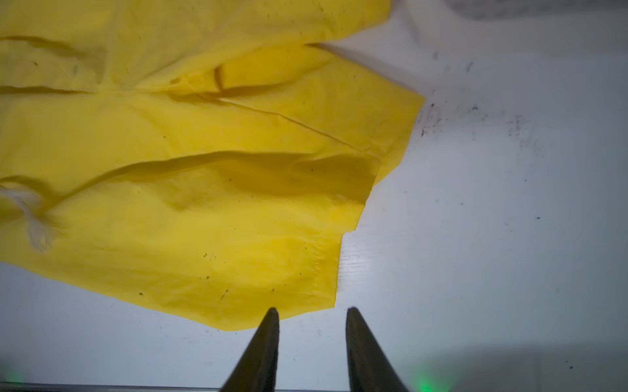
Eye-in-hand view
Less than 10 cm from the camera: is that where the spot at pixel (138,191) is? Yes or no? No.
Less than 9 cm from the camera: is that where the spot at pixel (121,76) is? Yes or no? No.
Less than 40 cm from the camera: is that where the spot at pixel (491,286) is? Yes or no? Yes.
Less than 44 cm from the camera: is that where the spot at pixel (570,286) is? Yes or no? Yes.
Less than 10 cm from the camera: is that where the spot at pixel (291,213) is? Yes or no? No.
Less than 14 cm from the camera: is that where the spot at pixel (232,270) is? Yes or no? No.
